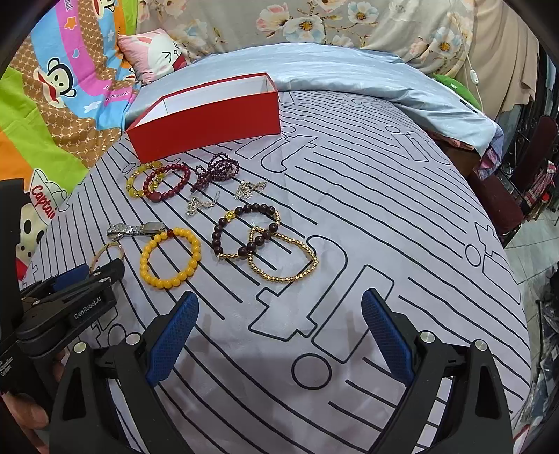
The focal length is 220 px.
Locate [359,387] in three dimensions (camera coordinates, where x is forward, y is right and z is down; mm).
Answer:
(106, 50, 98)

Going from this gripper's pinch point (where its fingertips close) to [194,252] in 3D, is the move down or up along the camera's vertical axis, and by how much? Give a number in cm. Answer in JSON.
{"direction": "up", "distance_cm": 2.1}

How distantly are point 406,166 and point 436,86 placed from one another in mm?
801

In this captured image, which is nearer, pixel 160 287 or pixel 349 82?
pixel 160 287

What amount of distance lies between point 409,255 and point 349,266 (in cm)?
5.8

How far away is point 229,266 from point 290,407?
0.379 feet

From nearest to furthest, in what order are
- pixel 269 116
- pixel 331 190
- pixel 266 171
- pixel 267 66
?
pixel 331 190 → pixel 266 171 → pixel 269 116 → pixel 267 66

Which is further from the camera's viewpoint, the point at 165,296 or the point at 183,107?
the point at 183,107

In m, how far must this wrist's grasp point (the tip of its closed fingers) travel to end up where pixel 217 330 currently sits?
0.055

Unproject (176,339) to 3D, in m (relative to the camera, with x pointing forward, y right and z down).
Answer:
(0.081, -0.047, 0.047)

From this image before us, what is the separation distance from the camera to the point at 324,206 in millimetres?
201

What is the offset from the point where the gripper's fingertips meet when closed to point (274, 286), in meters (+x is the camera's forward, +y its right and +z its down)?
(0.027, -0.006, 0.001)

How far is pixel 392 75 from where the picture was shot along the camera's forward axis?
0.536 m

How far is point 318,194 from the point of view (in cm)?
21.0

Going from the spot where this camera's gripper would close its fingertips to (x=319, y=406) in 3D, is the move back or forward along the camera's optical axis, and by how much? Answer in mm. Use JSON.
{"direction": "back", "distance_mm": 27}

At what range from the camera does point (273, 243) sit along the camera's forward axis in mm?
180

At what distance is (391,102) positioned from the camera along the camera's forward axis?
0.425 meters

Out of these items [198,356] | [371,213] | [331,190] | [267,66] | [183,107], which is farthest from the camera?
[267,66]

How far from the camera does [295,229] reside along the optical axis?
187mm

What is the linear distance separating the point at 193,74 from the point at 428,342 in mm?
910

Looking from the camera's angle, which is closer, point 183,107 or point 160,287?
point 160,287

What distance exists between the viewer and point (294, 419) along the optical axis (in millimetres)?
98

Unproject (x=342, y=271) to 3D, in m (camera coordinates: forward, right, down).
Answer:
(0.160, 0.047, 0.028)

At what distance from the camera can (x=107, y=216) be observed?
220mm

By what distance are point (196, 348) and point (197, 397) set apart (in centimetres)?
3.7

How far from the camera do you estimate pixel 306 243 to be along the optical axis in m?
0.177

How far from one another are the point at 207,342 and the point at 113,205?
234 mm
